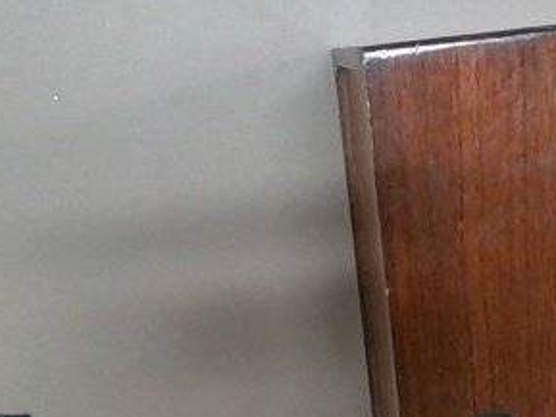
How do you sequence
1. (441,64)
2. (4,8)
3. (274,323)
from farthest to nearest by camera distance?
(274,323) > (4,8) > (441,64)

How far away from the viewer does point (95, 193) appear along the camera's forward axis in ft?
1.796

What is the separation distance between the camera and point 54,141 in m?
0.540

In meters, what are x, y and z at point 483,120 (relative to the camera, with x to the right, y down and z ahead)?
(0.093, -0.040, 0.331)

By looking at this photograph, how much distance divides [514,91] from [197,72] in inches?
10.39

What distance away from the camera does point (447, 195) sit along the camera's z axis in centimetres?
33.8

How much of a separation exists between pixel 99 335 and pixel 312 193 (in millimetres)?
192

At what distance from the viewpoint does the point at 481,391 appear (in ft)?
1.171

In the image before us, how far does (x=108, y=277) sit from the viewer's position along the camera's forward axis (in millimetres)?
560

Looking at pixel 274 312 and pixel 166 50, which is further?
pixel 274 312

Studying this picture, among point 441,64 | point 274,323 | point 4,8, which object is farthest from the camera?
point 274,323

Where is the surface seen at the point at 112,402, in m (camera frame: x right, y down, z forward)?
(-0.125, 0.147, 0.579)

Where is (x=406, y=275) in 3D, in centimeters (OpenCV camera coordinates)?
(6.0, 3.1, 34.5)

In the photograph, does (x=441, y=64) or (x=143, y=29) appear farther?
(x=143, y=29)

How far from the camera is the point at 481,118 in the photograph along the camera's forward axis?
33.1cm

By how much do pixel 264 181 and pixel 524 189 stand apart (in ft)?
0.795

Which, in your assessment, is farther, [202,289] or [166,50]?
[202,289]

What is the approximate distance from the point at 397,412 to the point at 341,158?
22.3 centimetres

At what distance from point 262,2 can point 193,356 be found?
267 mm

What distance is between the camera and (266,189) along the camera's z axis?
0.547 m

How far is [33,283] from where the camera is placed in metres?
0.561

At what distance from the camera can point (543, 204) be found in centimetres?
33.9

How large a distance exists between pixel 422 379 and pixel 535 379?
55mm
